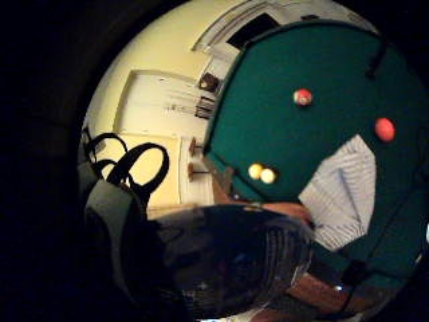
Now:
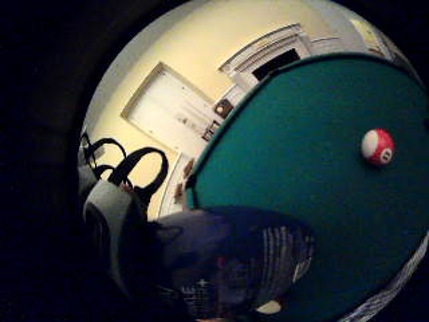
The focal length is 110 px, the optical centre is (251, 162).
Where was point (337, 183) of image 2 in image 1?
[288, 117]
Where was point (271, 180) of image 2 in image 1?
[259, 124]
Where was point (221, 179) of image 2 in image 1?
[230, 135]
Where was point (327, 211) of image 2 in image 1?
[286, 130]
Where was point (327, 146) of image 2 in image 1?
[283, 101]
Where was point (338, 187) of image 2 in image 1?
[289, 119]
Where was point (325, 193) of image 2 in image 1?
[283, 123]
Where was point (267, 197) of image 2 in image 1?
[259, 133]
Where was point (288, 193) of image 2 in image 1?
[268, 128]
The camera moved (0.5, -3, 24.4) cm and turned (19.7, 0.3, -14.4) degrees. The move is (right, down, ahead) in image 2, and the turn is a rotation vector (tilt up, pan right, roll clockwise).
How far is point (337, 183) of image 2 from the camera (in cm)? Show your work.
In image 1: (288, 117)
Lens distortion: too large to triangulate
Estimated depth: about 15.0 cm
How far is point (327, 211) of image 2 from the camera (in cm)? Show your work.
In image 1: (286, 130)
Lens distortion: too large to triangulate
Estimated depth: about 14.0 cm
